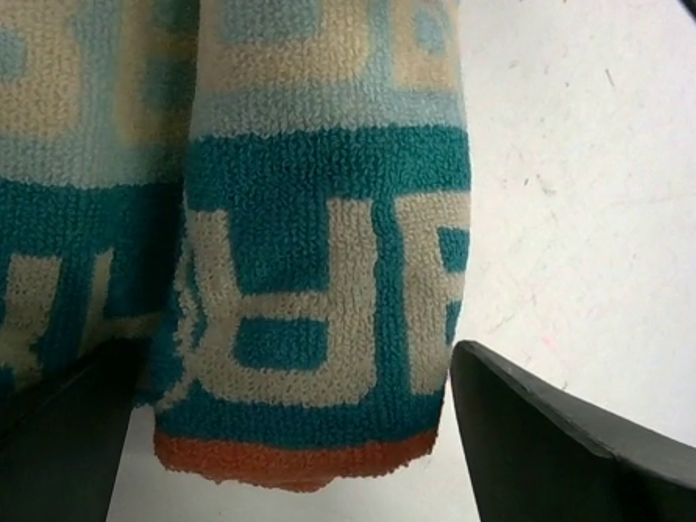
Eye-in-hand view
| measured depth of the spot at (42, 418) | 0.096 m |
| closest to lens, the spot at (373, 496) or the spot at (139, 72) | the spot at (139, 72) |
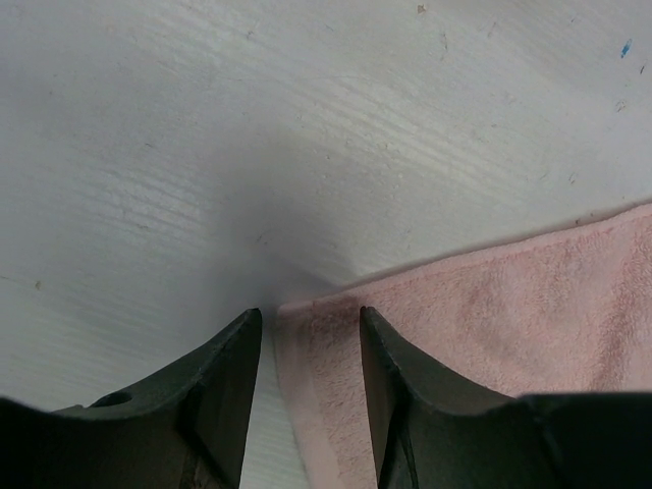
| measured depth of the spot at (575, 320) | 0.163 m |
| closest to lens, the spot at (310, 84) or the spot at (584, 205) | the spot at (310, 84) |
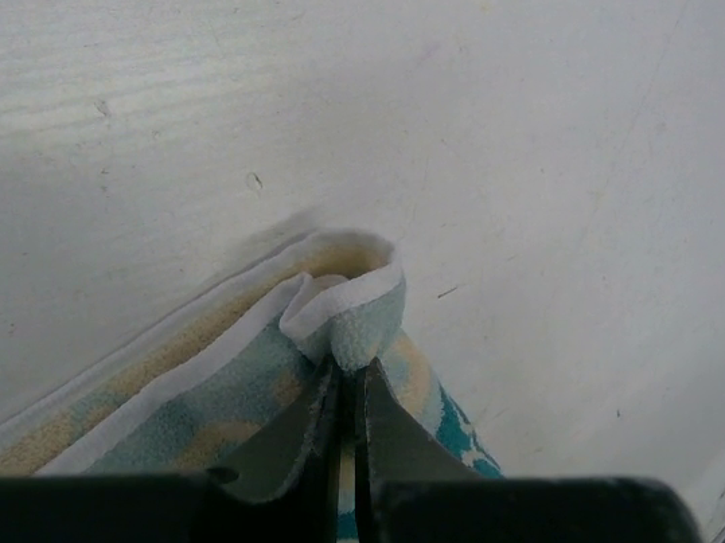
| measured depth of the spot at (28, 389) | 0.128 m |
| closest to lens, the spot at (322, 393) or the spot at (188, 191) | the spot at (322, 393) |
